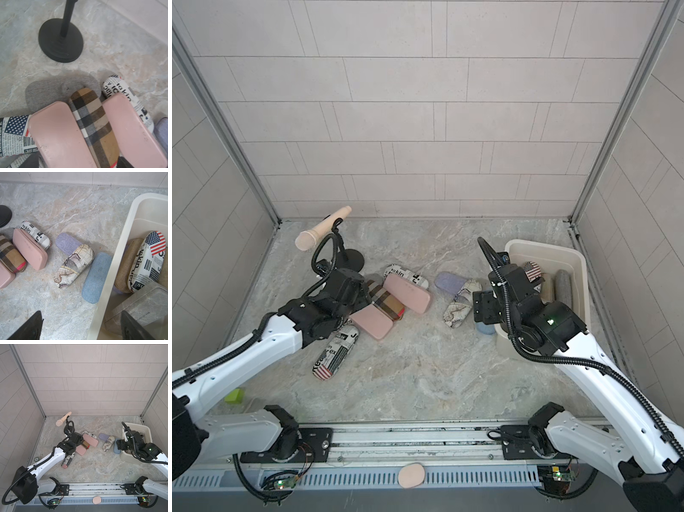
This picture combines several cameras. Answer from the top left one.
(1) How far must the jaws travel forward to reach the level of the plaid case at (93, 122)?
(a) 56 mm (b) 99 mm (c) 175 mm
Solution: (b)
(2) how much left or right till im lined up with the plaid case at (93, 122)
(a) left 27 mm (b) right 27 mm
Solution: (b)
